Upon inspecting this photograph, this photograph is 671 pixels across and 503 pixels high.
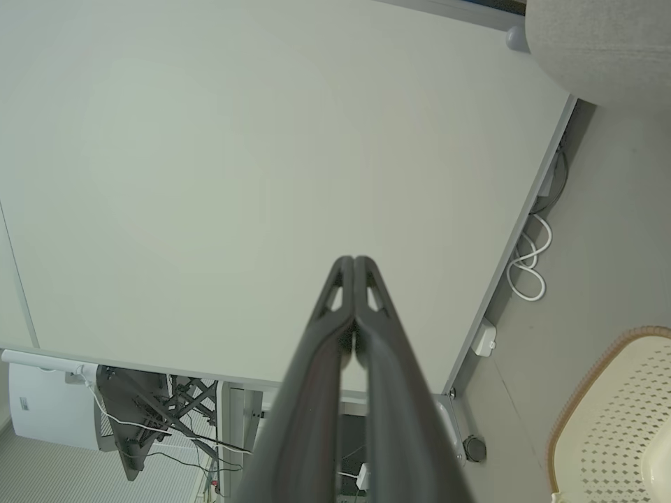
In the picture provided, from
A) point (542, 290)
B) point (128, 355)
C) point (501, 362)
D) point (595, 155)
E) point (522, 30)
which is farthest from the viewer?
point (128, 355)

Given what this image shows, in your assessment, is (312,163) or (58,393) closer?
(312,163)

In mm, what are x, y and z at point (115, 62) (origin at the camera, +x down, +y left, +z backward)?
(-341, 396, -624)

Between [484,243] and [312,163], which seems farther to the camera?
[484,243]

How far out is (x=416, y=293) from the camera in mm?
854

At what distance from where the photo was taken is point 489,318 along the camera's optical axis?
0.969 m

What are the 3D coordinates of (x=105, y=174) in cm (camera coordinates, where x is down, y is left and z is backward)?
(-16.0, 47.3, -72.4)

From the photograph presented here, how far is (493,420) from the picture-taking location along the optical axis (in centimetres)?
86.9

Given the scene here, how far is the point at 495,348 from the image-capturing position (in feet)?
3.000

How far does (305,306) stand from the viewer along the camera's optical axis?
0.877m

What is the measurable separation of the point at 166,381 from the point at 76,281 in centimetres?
45.8

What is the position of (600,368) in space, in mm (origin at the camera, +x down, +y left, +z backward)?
(145, -326, -394)

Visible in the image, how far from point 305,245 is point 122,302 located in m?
0.494

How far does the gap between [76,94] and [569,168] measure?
3.319 feet

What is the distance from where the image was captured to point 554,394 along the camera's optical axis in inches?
26.21

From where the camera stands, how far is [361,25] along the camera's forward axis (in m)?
0.588

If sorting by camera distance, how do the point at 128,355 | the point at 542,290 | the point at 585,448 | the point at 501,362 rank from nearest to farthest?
the point at 585,448 → the point at 542,290 → the point at 501,362 → the point at 128,355

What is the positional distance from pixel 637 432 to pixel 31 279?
1.246 m

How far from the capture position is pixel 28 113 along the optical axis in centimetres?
66.7

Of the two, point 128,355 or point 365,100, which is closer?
point 365,100

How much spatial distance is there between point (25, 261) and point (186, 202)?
441 millimetres

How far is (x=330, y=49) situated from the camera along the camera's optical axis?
60.7 cm

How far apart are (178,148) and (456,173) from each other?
1.871 feet
